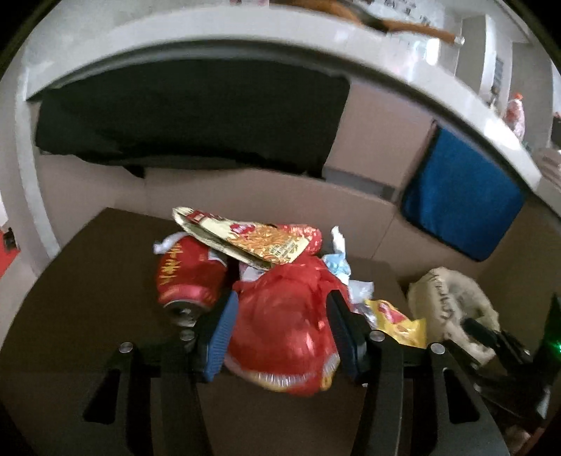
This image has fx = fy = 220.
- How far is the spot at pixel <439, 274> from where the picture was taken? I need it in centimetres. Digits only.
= 34.2
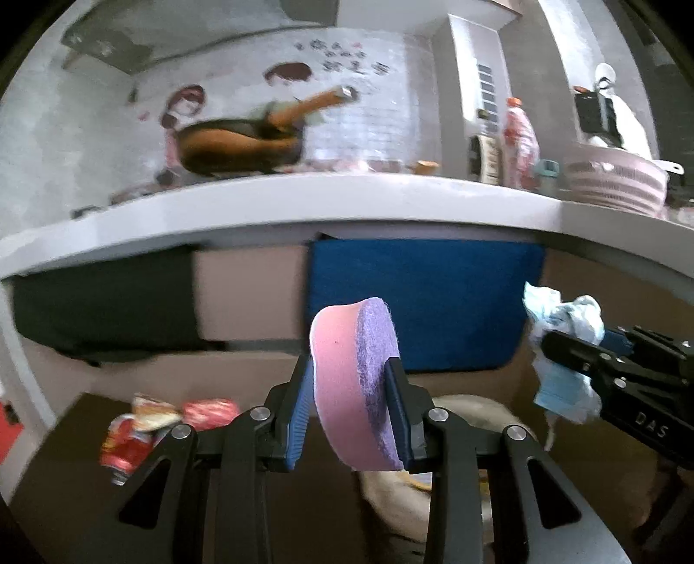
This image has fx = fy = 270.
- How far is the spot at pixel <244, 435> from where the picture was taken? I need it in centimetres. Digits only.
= 6.2
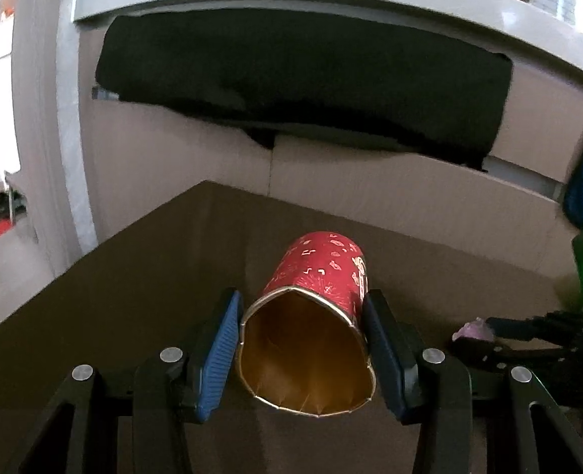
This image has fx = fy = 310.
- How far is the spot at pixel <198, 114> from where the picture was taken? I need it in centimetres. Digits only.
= 41.6
